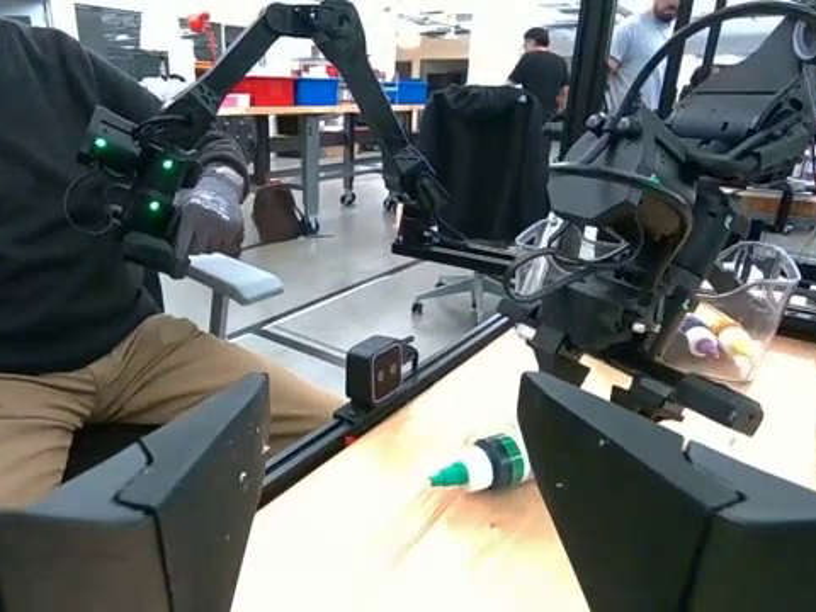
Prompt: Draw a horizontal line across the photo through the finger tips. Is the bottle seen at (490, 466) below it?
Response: yes

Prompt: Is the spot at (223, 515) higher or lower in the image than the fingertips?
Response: lower

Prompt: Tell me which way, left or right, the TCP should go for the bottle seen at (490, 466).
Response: right

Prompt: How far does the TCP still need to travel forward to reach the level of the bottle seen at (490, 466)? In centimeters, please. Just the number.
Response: 19.9

